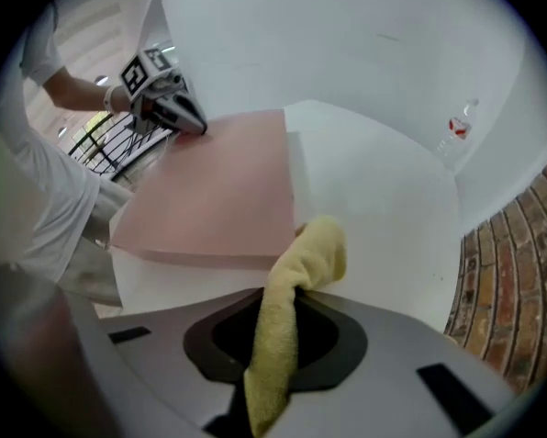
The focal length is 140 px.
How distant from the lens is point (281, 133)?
0.212 m

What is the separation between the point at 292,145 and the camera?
0.922 feet

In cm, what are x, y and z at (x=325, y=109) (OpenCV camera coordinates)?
(18.0, -38.7, 40.0)

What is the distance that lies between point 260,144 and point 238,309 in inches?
8.24

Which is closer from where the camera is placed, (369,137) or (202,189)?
(202,189)

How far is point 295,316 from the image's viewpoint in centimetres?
7.7

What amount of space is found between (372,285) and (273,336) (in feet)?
0.447

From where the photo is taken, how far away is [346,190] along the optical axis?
0.208m

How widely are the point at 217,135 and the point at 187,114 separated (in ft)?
0.235

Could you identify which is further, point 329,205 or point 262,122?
point 262,122

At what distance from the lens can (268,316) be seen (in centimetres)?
7.4

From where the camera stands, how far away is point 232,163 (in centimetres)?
17.9

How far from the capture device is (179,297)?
142 millimetres

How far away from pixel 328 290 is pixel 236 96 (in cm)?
132.0

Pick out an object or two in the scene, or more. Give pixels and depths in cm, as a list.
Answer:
- cloth (288, 299): 8.0 cm

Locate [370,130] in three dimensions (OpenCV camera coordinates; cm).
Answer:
(28.0, -25.8, 31.6)

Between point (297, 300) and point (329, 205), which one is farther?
point (329, 205)

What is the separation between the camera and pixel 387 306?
118mm
